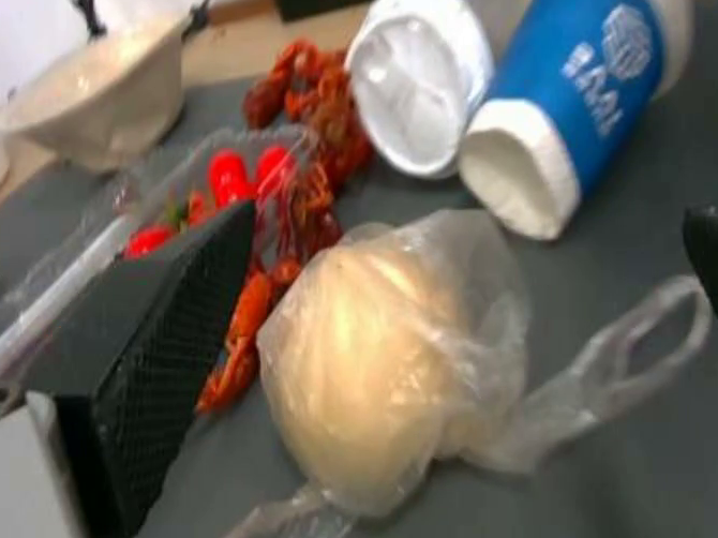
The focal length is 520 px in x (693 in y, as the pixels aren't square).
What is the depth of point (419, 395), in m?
0.173
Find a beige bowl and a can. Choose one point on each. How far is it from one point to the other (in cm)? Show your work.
Beige bowl: at (105, 101), depth ≈ 42.4 cm
Can: at (598, 47), depth ≈ 24.7 cm
Gap across the image ≈ 34.6 cm
Depth gap = 42.4 - 24.7 = 17.7 cm
Straight-line distance = √(gap across the image² + depth gap²) = √(34.6² + 17.7²) = 38.9 cm
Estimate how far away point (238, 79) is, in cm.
57.3
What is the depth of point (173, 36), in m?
0.478
